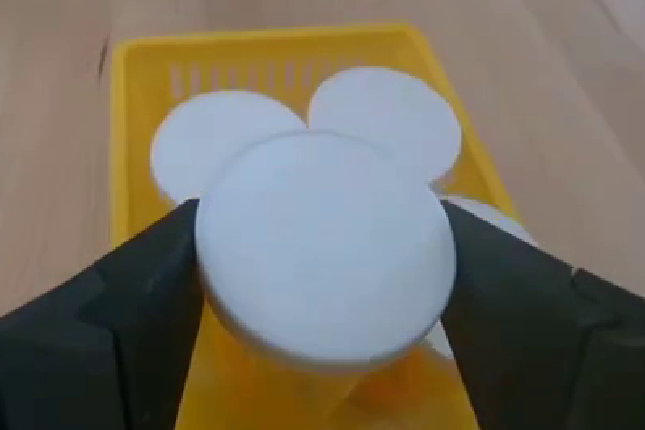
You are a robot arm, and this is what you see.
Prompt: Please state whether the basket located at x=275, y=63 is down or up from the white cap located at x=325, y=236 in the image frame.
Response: up

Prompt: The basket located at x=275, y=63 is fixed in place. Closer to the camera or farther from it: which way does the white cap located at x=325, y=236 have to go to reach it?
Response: farther

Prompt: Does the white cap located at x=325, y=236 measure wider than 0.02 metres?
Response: yep

